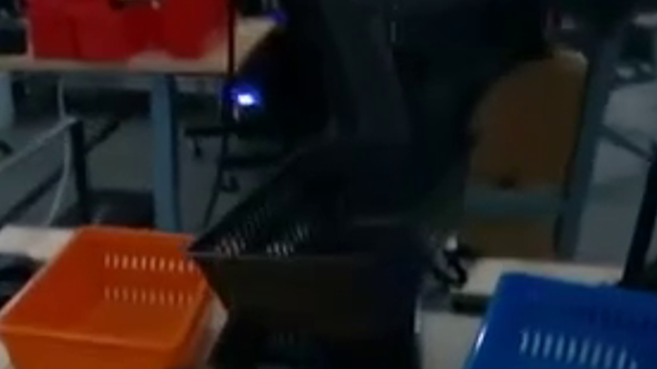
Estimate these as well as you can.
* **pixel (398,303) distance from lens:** 405 mm
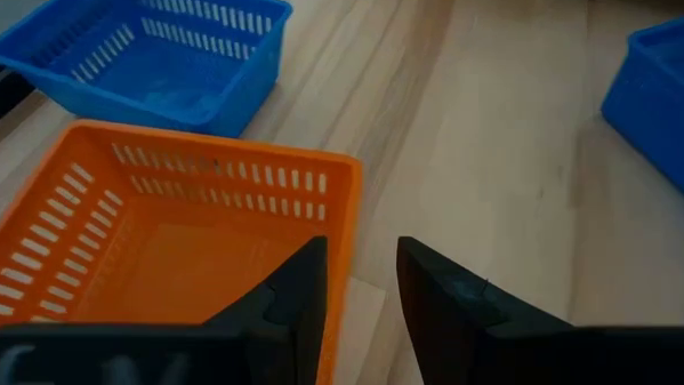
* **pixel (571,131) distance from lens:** 264 mm
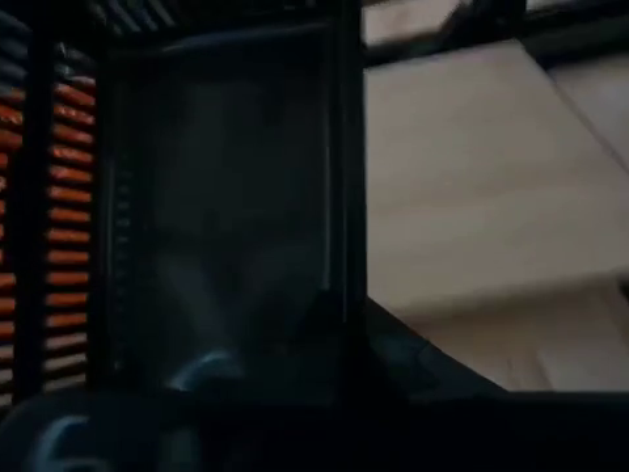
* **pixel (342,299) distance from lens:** 99 mm
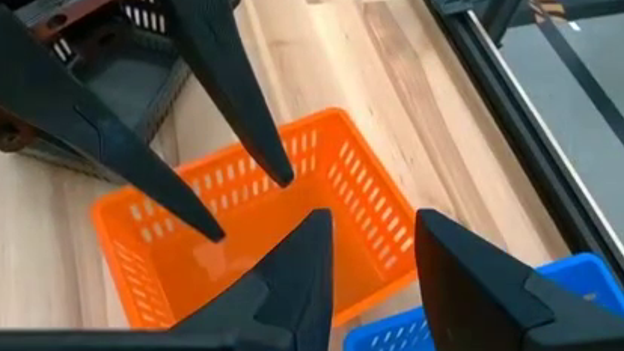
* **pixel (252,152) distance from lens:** 151 mm
